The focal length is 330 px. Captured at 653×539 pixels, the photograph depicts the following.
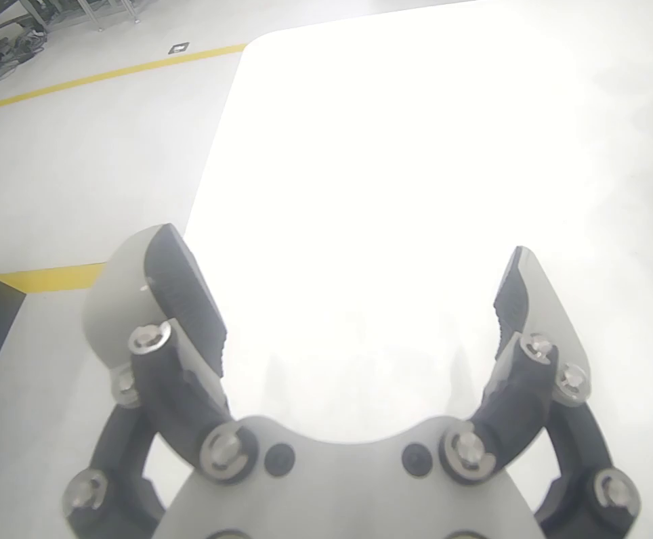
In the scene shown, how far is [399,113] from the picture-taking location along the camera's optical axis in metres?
0.317

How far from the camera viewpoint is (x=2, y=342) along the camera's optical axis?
1.138 meters

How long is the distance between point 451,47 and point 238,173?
0.992ft

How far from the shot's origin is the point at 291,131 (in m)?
0.337

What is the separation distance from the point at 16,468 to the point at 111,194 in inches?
39.46

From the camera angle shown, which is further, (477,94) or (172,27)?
(172,27)

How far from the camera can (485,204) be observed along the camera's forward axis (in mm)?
245

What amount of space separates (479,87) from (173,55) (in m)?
2.362

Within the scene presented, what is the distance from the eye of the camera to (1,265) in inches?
52.99

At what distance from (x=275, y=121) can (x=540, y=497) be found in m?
0.378

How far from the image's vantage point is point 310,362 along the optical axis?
21.7cm

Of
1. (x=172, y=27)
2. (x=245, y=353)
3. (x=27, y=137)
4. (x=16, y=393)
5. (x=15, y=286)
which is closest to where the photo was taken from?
(x=245, y=353)

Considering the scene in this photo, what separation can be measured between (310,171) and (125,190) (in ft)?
4.642

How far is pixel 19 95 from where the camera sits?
220.7 centimetres

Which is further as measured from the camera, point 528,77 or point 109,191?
point 109,191

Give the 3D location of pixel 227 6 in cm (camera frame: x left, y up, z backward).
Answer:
(76.4, 197.7, -225.5)

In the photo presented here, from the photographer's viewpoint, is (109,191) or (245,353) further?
(109,191)

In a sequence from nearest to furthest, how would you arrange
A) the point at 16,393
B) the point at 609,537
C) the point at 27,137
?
1. the point at 609,537
2. the point at 16,393
3. the point at 27,137

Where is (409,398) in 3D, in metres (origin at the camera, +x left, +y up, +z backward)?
(-0.049, -0.076, -0.194)

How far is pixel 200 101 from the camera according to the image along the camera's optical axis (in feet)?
5.404

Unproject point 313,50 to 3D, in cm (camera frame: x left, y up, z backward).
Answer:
(1.9, 29.9, -41.3)

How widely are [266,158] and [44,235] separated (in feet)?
5.040

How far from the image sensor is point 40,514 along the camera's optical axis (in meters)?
0.845
